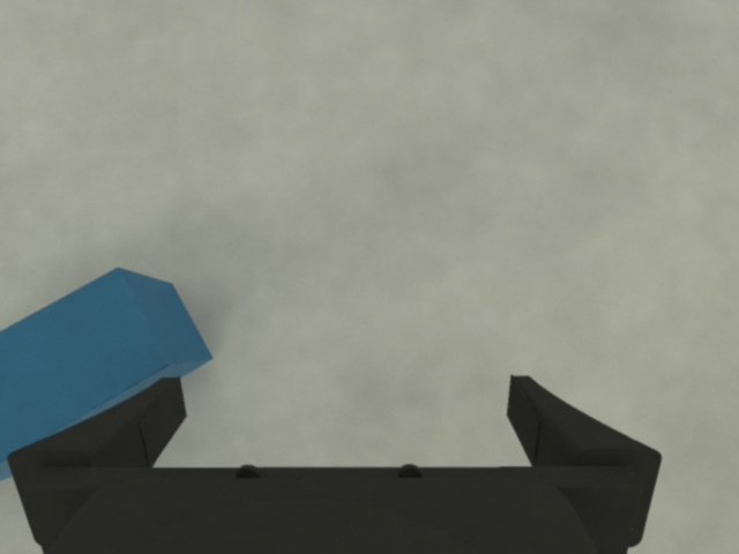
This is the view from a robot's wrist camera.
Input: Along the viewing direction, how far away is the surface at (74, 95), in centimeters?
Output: 20.2
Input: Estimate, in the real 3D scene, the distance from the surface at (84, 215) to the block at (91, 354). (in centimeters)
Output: 8.6
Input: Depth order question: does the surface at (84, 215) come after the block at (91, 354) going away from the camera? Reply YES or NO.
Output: YES
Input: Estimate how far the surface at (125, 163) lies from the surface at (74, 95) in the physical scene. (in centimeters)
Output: 4.4
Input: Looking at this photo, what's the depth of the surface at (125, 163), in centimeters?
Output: 19.8
